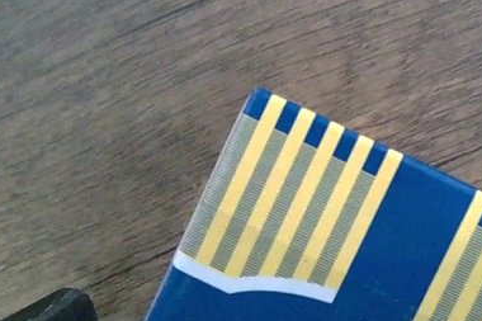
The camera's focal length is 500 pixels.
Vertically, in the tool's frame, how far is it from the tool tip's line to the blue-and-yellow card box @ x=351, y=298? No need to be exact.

16mm up.

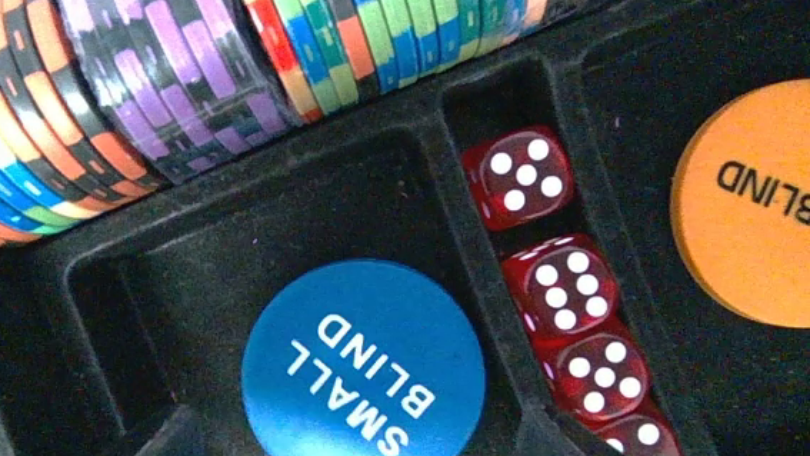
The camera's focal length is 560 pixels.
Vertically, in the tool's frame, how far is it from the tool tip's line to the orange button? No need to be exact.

36mm up.

